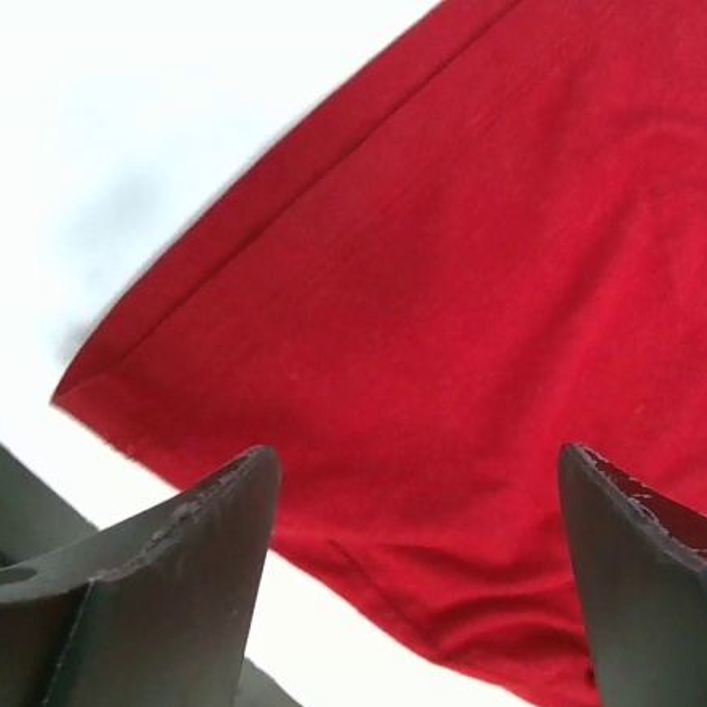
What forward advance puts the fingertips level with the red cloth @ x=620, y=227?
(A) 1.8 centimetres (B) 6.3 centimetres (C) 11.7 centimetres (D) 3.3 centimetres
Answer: C
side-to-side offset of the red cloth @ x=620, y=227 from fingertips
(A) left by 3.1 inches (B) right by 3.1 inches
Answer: B
